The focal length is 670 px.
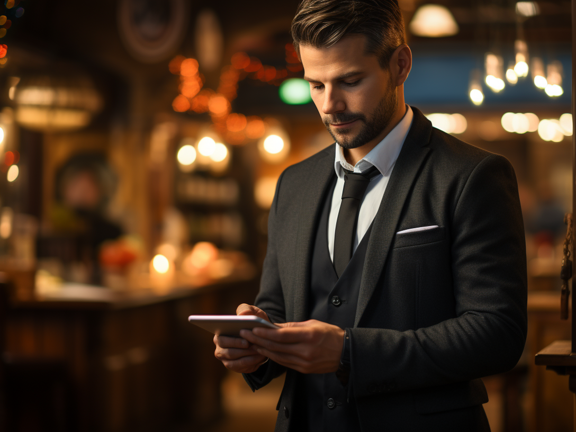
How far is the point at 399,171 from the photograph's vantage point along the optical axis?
1.50m

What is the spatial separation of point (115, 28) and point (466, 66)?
498 centimetres

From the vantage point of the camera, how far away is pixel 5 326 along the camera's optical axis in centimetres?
363

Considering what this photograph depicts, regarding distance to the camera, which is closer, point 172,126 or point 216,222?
point 172,126

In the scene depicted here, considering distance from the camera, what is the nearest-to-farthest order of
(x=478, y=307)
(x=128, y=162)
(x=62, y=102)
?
(x=478, y=307) < (x=62, y=102) < (x=128, y=162)

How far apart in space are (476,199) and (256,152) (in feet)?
32.0

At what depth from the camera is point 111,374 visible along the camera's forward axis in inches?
166

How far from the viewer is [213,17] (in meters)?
6.95

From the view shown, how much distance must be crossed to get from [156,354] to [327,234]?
11.9 feet

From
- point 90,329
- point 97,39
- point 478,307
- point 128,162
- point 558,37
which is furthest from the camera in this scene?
point 558,37

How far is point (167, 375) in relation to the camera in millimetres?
5041

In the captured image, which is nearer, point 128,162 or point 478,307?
point 478,307

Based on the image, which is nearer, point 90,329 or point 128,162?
point 90,329

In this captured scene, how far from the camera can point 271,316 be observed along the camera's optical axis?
171 centimetres

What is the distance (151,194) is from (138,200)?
27 cm

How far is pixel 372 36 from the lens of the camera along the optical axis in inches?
57.5

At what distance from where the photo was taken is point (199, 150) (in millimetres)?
7531

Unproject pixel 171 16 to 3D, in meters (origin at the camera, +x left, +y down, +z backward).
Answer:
(1.08, -1.86, -6.33)

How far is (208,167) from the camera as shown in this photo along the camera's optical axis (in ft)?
31.6

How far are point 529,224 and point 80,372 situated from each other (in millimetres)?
8444

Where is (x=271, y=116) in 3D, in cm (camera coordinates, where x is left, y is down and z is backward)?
(24, -149, -1007)

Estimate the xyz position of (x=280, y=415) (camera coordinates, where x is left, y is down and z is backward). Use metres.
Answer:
(0.02, 0.47, -1.59)

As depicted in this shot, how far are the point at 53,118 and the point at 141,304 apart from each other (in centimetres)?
157
